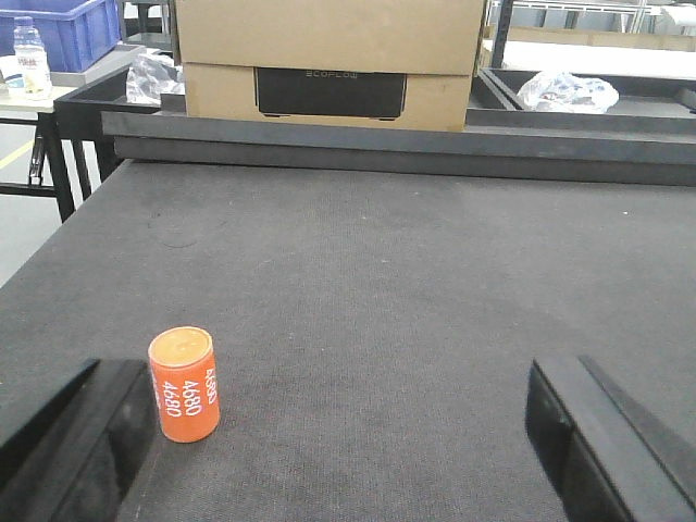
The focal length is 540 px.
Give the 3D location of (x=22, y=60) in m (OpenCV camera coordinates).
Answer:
(-0.734, -0.411, 1.262)

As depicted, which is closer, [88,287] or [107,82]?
[88,287]

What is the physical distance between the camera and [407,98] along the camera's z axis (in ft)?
2.869

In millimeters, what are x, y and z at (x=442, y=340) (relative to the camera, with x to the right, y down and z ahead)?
(103, 103, 535)

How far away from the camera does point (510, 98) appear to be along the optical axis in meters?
1.491

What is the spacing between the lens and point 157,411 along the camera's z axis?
425mm

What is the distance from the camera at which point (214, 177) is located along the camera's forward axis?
2.813ft

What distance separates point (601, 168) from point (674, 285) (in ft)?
0.999

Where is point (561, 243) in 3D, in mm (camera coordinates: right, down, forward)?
(296, 8, 721)

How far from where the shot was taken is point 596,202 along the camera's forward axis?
0.834 m

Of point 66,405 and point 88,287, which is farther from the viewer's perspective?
point 88,287

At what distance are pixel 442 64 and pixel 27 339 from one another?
0.672 m

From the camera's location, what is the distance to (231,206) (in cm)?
77.4

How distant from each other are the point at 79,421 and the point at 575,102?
1.650m

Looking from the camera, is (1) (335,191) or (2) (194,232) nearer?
(2) (194,232)

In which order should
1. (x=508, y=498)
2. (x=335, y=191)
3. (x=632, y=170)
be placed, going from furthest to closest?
(x=632, y=170) > (x=335, y=191) > (x=508, y=498)

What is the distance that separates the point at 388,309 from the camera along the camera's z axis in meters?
0.574

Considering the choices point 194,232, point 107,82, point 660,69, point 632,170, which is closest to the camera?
point 194,232

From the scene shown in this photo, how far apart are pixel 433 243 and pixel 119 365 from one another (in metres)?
0.623

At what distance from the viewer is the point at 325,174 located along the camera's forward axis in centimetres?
88.1

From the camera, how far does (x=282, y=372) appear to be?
1.593 feet

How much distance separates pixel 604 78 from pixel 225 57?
145.6 cm

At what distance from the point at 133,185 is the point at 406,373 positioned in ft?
1.784
